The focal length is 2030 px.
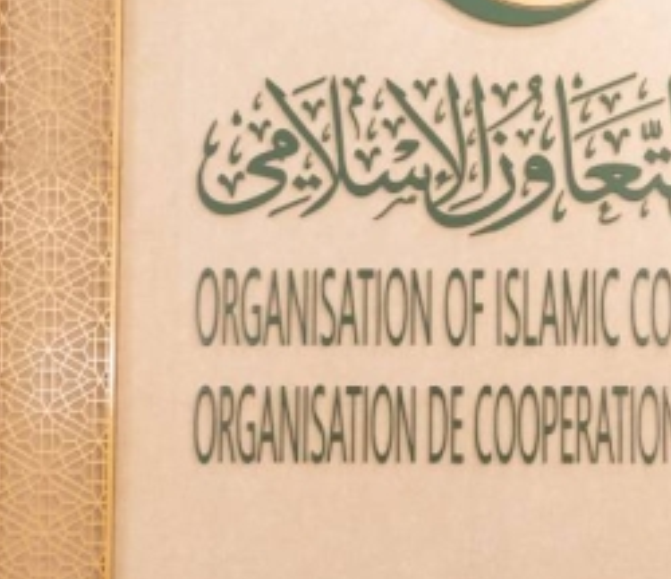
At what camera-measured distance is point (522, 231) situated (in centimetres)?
635

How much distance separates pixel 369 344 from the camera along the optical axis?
6321 millimetres

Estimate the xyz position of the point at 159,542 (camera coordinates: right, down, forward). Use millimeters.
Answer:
(-541, 783, 6300)

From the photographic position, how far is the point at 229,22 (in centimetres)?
652

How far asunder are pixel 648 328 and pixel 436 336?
0.66m

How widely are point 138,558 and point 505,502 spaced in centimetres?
115

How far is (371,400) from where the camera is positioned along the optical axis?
630 centimetres

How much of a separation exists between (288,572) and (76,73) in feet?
5.60

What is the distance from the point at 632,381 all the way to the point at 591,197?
1.96ft

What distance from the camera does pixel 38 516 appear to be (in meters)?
6.33

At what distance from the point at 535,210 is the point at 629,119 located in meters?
0.41

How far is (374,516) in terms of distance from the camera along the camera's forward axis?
625 centimetres

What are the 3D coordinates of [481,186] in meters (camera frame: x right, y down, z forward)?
(0.46, -0.32, 6.37)

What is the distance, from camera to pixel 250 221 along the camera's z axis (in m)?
6.42

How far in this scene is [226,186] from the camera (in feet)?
21.1

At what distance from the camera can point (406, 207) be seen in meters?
6.38

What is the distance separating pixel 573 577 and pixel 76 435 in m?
1.60

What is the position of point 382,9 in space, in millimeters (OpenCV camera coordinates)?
(151, -888, 6480)
